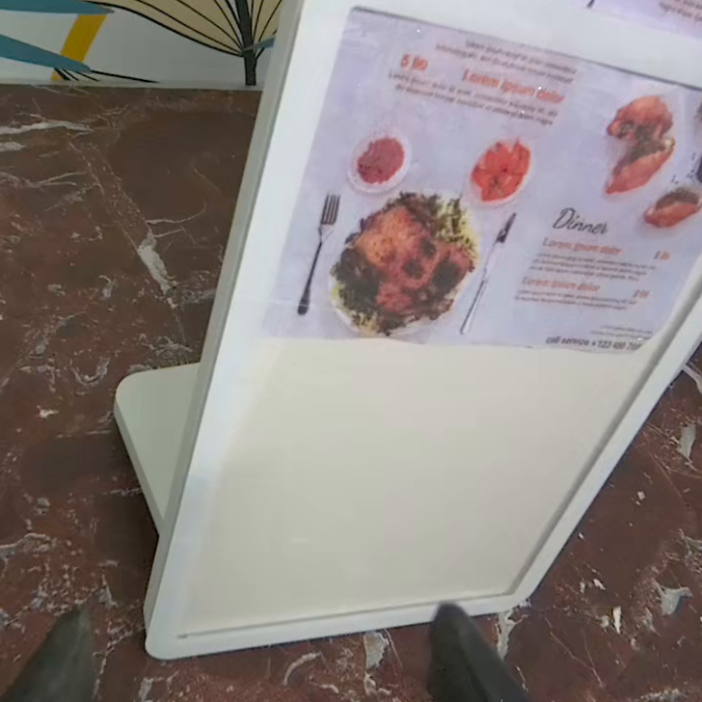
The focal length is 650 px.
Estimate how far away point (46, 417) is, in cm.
27.9
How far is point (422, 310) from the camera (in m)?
0.182
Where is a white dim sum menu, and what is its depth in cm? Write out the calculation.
Pixel: (521, 187)
Endpoints: (496, 343), (566, 56)
Span in pixels = sqrt((566 - 496)**2 + (343 - 56)**2) = 295 px
Real span ~ 7.9 cm
Depth = focal length * real span / span in pixels = 650 * 7.9 / 295 = 17.4 cm
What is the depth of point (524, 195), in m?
0.172
